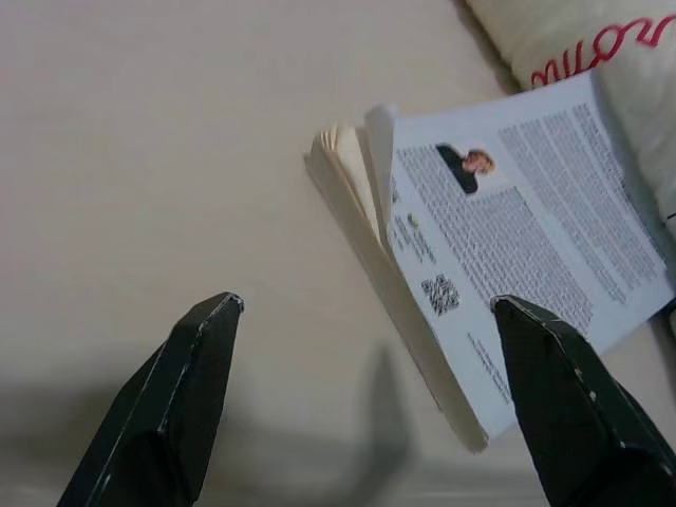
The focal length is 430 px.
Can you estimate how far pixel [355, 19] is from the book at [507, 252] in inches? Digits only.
7.5
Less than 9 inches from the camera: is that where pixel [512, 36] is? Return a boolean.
False
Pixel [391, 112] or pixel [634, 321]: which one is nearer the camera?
pixel [391, 112]
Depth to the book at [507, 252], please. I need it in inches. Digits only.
7.7
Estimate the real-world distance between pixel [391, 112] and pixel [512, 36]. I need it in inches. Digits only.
7.4
